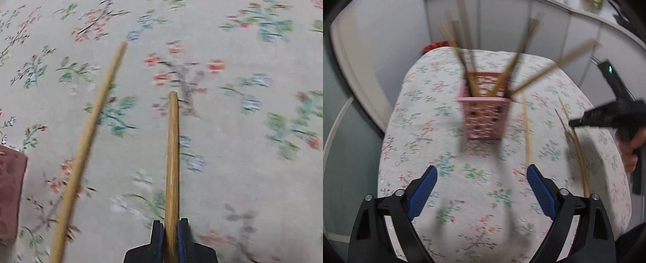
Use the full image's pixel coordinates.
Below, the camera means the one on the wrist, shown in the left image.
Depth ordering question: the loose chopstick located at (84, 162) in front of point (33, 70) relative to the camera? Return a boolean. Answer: True
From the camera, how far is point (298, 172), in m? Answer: Maybe 0.11 m.
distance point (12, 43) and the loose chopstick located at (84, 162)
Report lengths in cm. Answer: Approximately 19 cm.
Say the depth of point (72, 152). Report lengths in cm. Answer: 16 cm, roughly.
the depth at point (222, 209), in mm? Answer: I'd say 119 mm.
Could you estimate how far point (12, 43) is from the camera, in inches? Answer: Estimated at 9 in.
